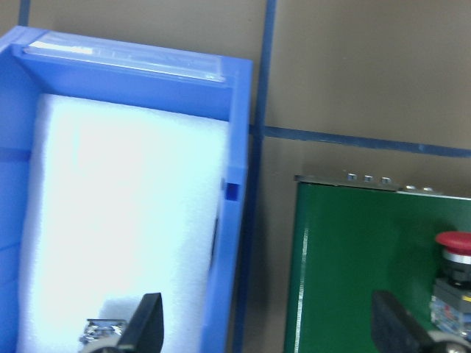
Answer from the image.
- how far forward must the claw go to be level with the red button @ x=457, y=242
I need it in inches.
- 4 inches.
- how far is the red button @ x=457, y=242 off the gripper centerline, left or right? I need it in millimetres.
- 149 millimetres to the right.
